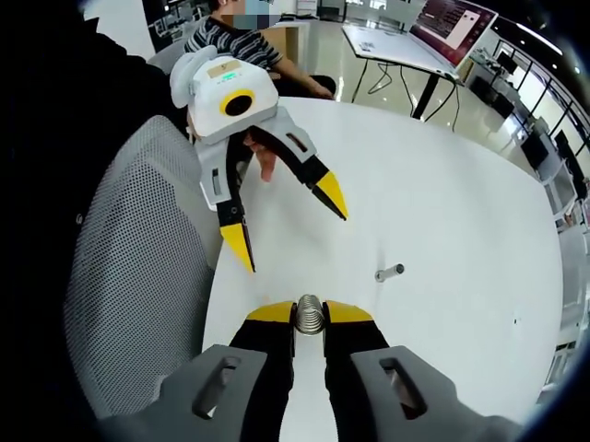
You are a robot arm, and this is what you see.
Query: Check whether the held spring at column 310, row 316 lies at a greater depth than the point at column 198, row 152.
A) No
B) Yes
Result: A
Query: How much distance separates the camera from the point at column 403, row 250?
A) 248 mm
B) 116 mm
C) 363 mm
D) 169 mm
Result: A
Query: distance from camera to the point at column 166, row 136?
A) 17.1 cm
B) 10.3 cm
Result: A
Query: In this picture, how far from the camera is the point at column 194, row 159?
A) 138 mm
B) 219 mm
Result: B
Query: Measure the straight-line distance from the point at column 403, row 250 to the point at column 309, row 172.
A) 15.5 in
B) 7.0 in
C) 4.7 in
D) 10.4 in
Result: B
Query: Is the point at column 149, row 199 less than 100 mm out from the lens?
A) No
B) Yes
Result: A
